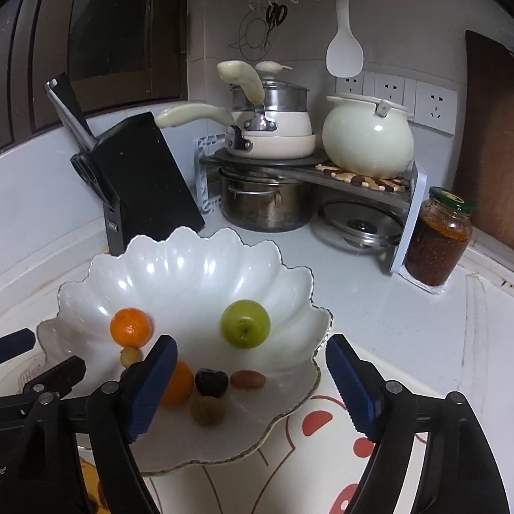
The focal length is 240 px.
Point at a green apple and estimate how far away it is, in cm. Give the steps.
Location: (246, 318)
Edge pixels: (220, 324), (270, 324)
Span in the image = 270 − 220 = 50 px
Real span ≈ 4.7 cm
Distance from the camera = focal length × real span / span in the image = 240 × 4.7 / 50 = 22.6 cm
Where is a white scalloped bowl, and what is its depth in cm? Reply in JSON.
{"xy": [182, 279], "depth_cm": 30.8}
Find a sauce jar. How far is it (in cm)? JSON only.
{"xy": [441, 234], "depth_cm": 26.9}
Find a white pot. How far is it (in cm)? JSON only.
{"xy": [367, 136], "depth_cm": 28.7}
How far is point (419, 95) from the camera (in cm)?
28.0
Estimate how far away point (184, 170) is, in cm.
43.4
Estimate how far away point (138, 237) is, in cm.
30.0
